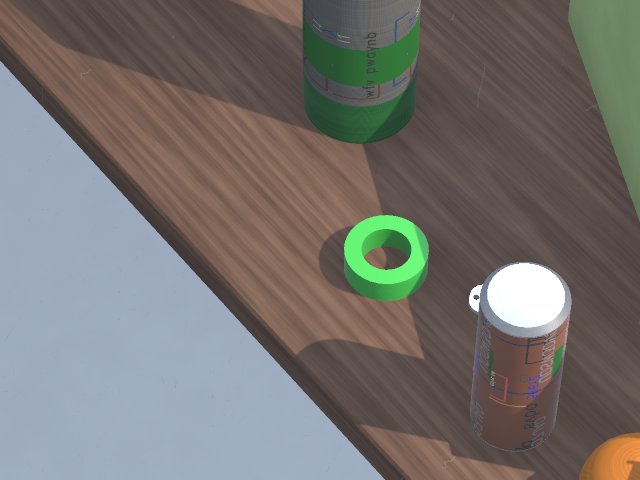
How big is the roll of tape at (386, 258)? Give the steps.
Real size ~ 5.7 cm
Edges: (386, 215), (386, 300)
Apparent size = 300 - 215 = 85 px
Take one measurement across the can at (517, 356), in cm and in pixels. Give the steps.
Real size ~ 5.2 cm
Edges: (475, 352), (563, 361)
Apparent size = sqrt((563 - 475)**2 + (361 - 352)**2) = 88 px
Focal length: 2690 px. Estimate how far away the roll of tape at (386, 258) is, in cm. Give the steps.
Distance from the camera = focal length * real size / apparent size = 2690 * 5.7 / 85 = 180.4 cm
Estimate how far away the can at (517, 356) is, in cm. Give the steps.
Distance from the camera = focal length * real size / apparent size = 2690 * 5.2 / 88 = 159.0 cm
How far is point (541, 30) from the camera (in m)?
1.845
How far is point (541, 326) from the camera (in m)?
1.542
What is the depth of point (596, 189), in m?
1.766
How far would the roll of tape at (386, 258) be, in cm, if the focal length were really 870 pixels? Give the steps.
Distance from the camera = focal length * real size / apparent size = 870 * 5.7 / 85 = 58.3 cm
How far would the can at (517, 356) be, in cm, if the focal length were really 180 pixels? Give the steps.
Distance from the camera = focal length * real size / apparent size = 180 * 5.2 / 88 = 10.6 cm
